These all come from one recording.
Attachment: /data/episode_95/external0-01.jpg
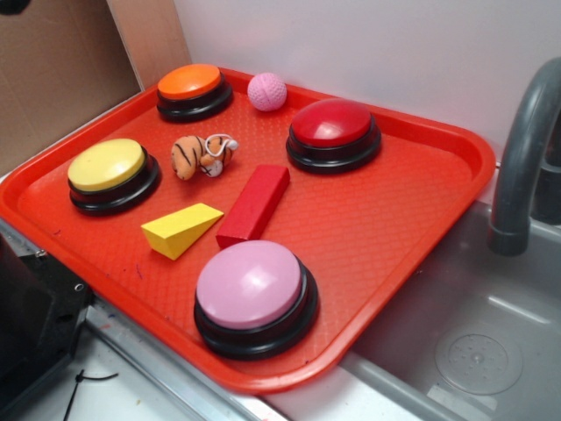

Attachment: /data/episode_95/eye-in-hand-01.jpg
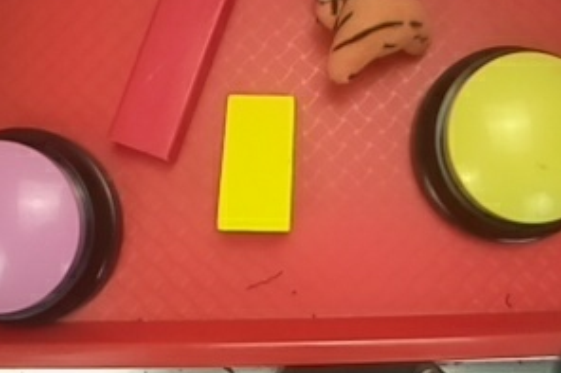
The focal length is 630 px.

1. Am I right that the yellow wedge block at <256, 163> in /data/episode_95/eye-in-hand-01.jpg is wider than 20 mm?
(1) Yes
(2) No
(1) Yes
